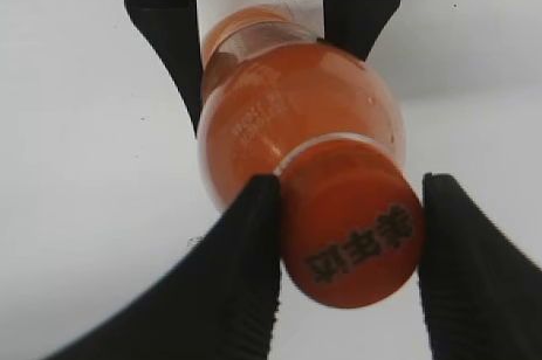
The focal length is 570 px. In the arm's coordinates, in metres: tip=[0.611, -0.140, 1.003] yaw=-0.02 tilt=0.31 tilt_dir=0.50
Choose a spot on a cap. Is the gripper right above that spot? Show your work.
Cap: at (352, 237)
Where the gripper would land: (352, 222)
Gap right in the picture ~ -0.004 m
Gap up in the picture ~ 0.003 m
Picture right, in the arm's axes = (cos(yaw), sin(yaw)) = (cos(-0.02), sin(-0.02)) = (1.000, -0.020)
Picture up, in the arm's axes = (-sin(yaw), cos(yaw)) = (0.020, 1.000)
Move = gap right * picture right + gap up * picture up = -0.004 * (1.000, -0.020) + 0.003 * (0.020, 1.000) = (-0.004, 0.003) m
Target = tip + move = (0.611, -0.140) + (-0.004, 0.003) = (0.607, -0.137) m
Distance to move = sqrt((-0.004)**2 + 0.003**2) = 0.005 m
Lined up (within 0.02 m)? 0.005 < 0.02, so yes
